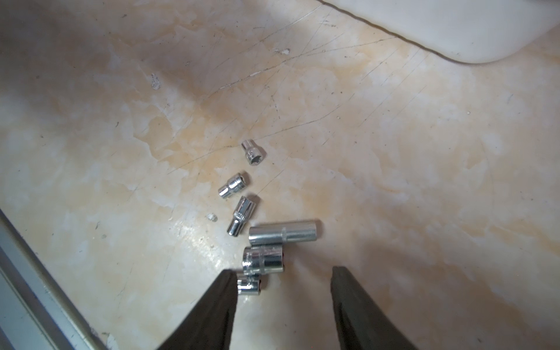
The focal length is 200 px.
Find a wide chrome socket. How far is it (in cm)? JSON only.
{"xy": [263, 258], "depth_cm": 12.5}
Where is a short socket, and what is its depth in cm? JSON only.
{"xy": [236, 184], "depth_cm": 14.2}
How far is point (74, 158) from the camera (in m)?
0.167
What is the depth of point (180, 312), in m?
0.135
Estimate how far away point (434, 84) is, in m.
0.157
